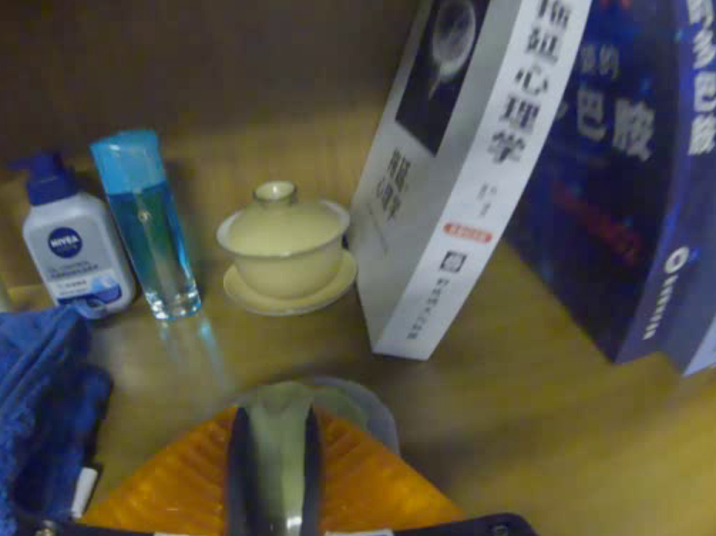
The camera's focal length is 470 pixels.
**Question:** Check whether the distance from the camera to the countertop located at x=568, y=414 exceeds 12 cm. (yes/no)
Write n/a for anything that's not in the picture.
**Answer:** Yes.

**Question:** Find the depth of the lidded tea cup. In cm, please. Write n/a for anything that's not in the picture.
**Answer:** 25.5

**Question:** I'd like the distance from the camera to point x=527, y=204. In cm, please.
**Answer:** 30.3

**Question:** please estimate depth for point x=154, y=408
In cm, please.
**Answer:** 22.0

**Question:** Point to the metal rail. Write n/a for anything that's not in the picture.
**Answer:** n/a

